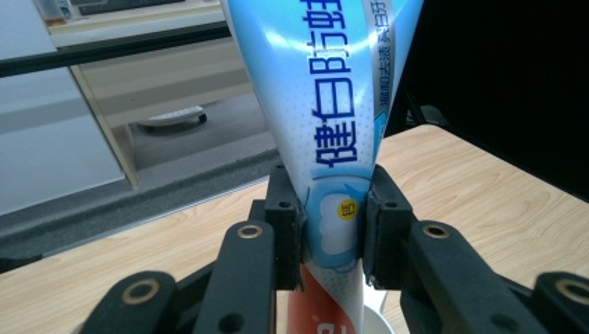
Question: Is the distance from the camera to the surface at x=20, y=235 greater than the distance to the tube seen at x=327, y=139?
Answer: yes

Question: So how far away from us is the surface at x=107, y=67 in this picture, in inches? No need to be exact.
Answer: 47 inches

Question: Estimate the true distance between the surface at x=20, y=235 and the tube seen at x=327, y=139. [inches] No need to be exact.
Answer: 65 inches

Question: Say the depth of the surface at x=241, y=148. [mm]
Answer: 1676 millimetres

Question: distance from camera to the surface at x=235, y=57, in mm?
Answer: 1400 millimetres

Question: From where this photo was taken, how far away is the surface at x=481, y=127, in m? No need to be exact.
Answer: 1.21 metres

